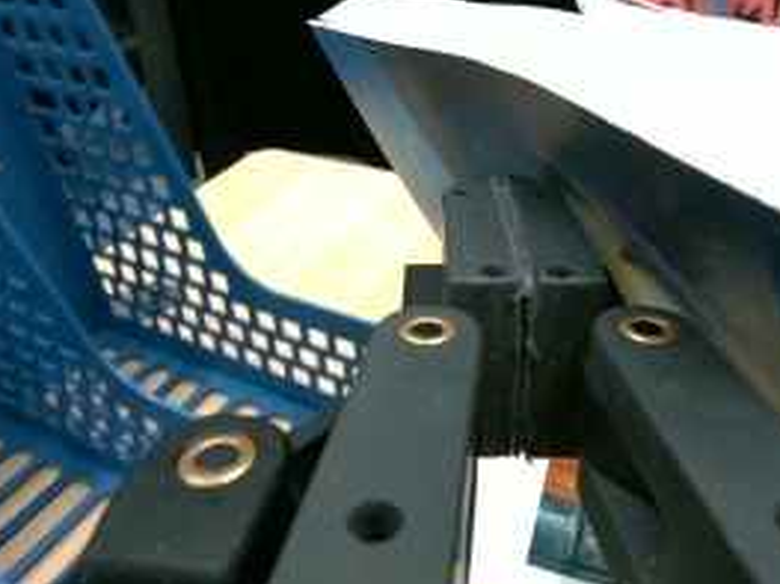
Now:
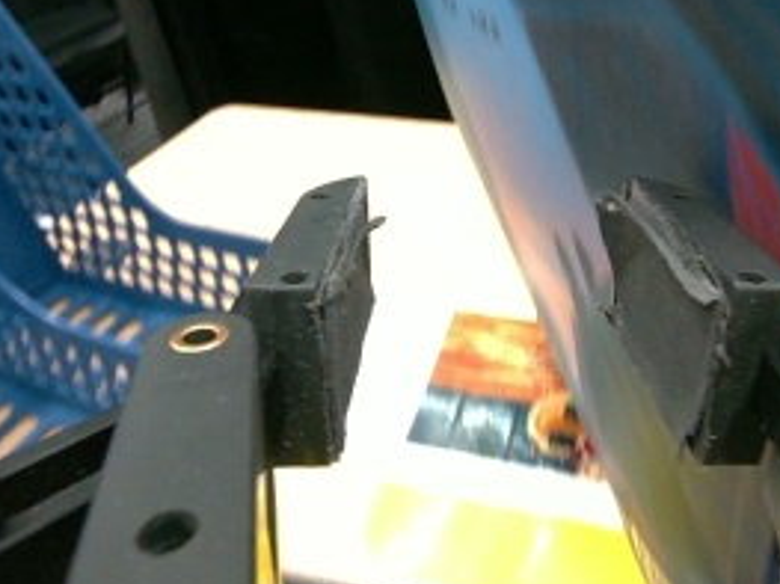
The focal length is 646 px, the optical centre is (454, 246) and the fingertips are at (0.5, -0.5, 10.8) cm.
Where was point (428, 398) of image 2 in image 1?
[545, 508]
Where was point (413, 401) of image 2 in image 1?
[528, 513]
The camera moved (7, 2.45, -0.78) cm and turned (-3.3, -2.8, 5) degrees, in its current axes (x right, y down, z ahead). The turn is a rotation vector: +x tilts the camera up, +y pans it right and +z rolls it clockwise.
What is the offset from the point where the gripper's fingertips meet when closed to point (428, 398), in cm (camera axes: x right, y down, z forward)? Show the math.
Same point in image 1: (545, 508)
Lens distortion: small
With the camera's turn undone = (545, 508) rotated by (3.3, 2.8, -5) degrees = (596, 458)
Shift in x = 596 - 428 = 168 px
Pixels from centre = 596 - 454 = 142 px
Depth = (focal length · move right - pixels from centre · move ahead) / shift = (646 · 7 - 142 · (-0.78)) / 168 = (4522 - (-110.76)) / 168 = 4632.76 / 168 = 27.6 cm
Right of the camera = (x - centre x) · depth / focal length = (428 - 454) · 27.6 / 646 = -1.1 cm
Down from the camera = (y - centre y) · depth / focal length = (398 - 246) · 27.6 / 646 = 6.5 cm
From the fingertips = (right, down, depth) - fingertips = (-1.1, 6.5, 27.6) - (0.5, -0.5, 10.8) = (-1.6, 7.0, 16.8) cm
Between the fingers? no
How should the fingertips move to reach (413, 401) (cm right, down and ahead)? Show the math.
Same point in image 1: (528, 513)
Lens distortion: small
With the camera's turn undone = (528, 513) rotated by (3.3, 2.8, -5) degrees = (579, 464)
Shift in x = 579 - 413 = 166 px
Pixels from centre = 579 - 454 = 125 px
Depth = (focal length · move right - pixels from centre · move ahead) / shift = (646 · 7 - 125 · (-0.78)) / 166 = (4522 - (-97.5)) / 166 = 4619.5 / 166 = 27.8 cm
Right of the camera = (x - centre x) · depth / focal length = (413 - 454) · 27.8 / 646 = -1.8 cm
Down from the camera = (y - centre y) · depth / focal length = (401 - 246) · 27.8 / 646 = 6.7 cm
From the fingertips = (right, down, depth) - fingertips = (-1.8, 6.7, 27.8) - (0.5, -0.5, 10.8) = (-2.3, 7.2, 17.0) cm
Between the fingers? no
